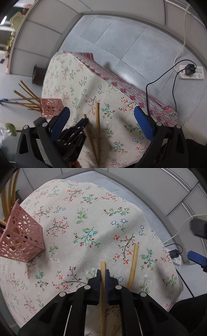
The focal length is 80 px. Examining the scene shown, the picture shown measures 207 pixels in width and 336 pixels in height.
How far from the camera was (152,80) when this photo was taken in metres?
0.362

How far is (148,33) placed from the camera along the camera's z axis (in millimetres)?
368

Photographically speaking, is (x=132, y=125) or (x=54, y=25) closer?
(x=132, y=125)

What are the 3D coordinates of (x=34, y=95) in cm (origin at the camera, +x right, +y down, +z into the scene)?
(-26.2, 3.8, 22.6)

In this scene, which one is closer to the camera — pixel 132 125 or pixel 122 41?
pixel 132 125

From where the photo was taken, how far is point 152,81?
36.3cm

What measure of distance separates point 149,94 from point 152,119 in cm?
35.0

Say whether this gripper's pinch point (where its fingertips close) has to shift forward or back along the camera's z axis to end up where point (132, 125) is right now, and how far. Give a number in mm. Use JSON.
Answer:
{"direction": "forward", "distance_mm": 27}

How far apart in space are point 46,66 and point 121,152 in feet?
4.523

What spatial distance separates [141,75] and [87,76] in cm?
31.3

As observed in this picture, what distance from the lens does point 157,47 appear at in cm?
34.3

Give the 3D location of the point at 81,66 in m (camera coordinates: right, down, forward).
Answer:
(-0.070, -0.066, 0.262)

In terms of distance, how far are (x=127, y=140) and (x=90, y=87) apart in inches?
6.86

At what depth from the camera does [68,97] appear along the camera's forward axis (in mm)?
292

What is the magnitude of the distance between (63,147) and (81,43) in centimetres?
82.8

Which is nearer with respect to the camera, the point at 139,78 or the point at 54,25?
the point at 139,78

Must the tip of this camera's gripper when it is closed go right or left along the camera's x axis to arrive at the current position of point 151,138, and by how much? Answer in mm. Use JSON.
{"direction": "right", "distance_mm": 49}

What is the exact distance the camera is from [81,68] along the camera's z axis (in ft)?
0.856

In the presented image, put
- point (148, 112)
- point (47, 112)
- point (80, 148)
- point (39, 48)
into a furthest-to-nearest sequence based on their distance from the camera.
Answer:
point (39, 48), point (47, 112), point (148, 112), point (80, 148)

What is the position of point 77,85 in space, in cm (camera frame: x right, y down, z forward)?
(-8.3, 0.1, 26.5)

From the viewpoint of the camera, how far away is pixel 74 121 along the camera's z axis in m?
0.257

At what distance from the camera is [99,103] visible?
0.211 meters

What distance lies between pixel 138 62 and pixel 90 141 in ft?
1.452

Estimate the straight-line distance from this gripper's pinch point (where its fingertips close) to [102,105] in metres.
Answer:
0.078

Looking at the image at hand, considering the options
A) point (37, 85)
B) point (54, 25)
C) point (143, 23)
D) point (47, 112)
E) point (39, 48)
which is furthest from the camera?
point (37, 85)

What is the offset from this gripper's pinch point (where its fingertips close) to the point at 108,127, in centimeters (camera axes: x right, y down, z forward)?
(1.6, 7.5, 6.2)

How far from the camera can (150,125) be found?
2.55 inches
